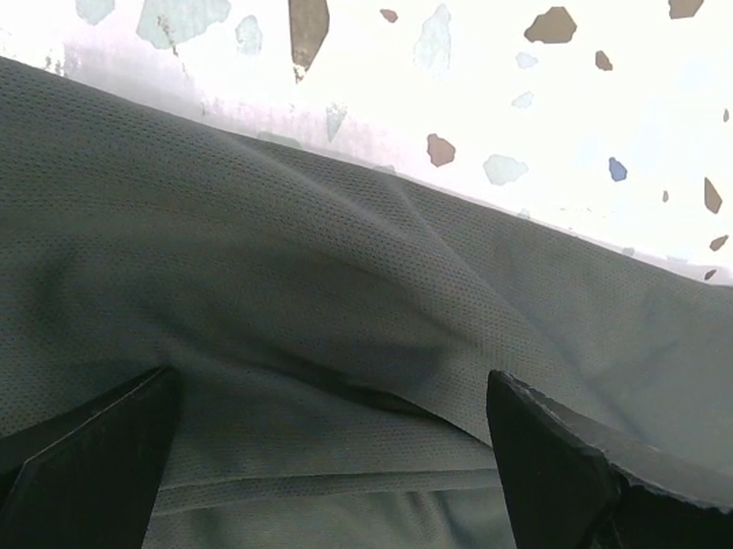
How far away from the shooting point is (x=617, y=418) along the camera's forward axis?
21.6 centimetres

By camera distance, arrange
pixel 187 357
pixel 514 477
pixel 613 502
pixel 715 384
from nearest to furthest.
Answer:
1. pixel 613 502
2. pixel 514 477
3. pixel 187 357
4. pixel 715 384

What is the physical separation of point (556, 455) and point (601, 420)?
0.407ft

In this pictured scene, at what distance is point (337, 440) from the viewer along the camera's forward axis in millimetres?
162

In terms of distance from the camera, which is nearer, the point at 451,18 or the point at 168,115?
the point at 168,115

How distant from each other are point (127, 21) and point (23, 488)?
0.102 meters

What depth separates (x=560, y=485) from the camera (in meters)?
0.095

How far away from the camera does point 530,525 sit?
0.363 feet

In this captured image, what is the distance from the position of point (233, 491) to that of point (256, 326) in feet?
0.167

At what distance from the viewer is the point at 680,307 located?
216 mm

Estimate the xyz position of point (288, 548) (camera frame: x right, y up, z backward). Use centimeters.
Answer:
(-2.6, -9.0, -16.9)

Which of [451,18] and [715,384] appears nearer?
[451,18]

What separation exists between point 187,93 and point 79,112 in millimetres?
27

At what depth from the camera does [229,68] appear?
135 mm

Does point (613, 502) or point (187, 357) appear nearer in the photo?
point (613, 502)

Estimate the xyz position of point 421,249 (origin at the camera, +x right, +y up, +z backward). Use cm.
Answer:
(1.6, 0.7, -15.2)

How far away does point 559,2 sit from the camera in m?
0.165

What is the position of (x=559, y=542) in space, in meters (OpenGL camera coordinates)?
(0.036, -0.049, -0.096)

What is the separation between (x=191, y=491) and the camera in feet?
0.489

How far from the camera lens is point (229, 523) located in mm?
161

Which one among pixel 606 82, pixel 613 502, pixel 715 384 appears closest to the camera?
pixel 613 502

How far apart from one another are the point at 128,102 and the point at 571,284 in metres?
0.152

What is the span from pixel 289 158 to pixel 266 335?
49 millimetres
